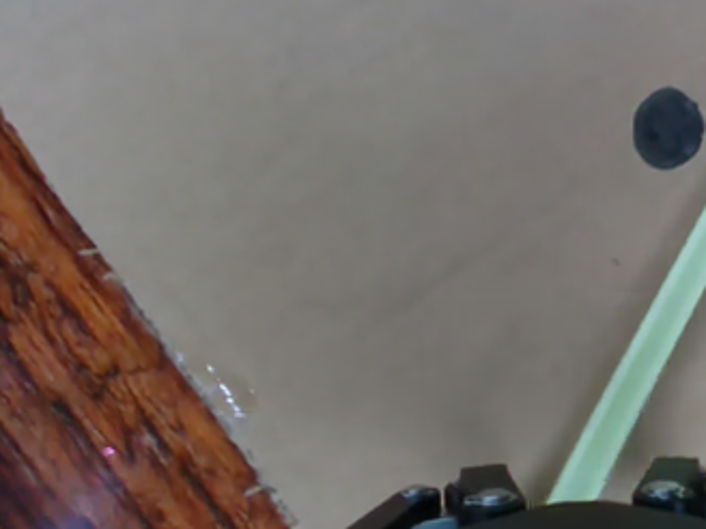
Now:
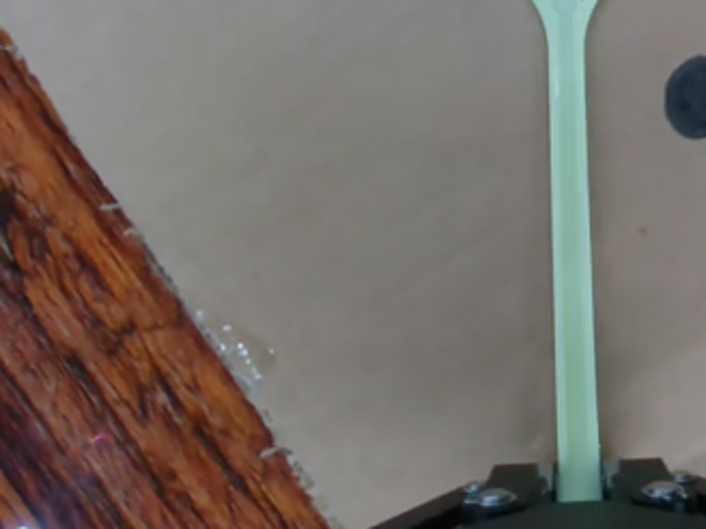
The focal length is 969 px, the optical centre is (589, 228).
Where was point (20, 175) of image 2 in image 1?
[0, 222]
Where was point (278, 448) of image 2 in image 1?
[263, 486]
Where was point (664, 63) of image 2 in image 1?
[631, 95]
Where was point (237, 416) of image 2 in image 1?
[222, 455]
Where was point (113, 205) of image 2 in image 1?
[92, 250]
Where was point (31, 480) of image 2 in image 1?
[22, 524]
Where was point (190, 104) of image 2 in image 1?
[166, 149]
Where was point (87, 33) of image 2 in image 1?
[62, 82]
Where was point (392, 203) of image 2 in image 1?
[369, 241]
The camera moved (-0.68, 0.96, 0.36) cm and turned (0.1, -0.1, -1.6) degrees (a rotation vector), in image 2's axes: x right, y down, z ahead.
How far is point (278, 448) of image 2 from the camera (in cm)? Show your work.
Same point in image 1: (263, 486)
Lens distortion: small
Corrected for the turn = (263, 486) rotated by (-0.1, 0.1, 1.6) degrees = (258, 478)
Parallax in y = 478 − 448 = 30 px
Pixels from centre = 478 − 228 = 250 px
Depth = (focal length × move down − pixels from centre × move ahead) ÷ parallax = (969 × 0.96 − 250 × 0.36) ÷ 30 = (930.24 − 90) ÷ 30 = 840.24 ÷ 30 = 28.0 cm
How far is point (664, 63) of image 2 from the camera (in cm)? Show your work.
Same point in image 1: (631, 95)
Lens distortion: small
Corrected for the turn = (631, 95) rotated by (-0.1, 0.1, 1.6) degrees = (636, 98)
Parallax in y = 98 − 63 = 35 px
Pixels from centre = 98 − 228 = -130 px
Depth = (focal length × move down − pixels from centre × move ahead) ÷ parallax = (969 × 0.96 − (-130) × 0.36) ÷ 35 = (930.24 − (-46.8)) ÷ 35 = 977.04 ÷ 35 = 27.9 cm
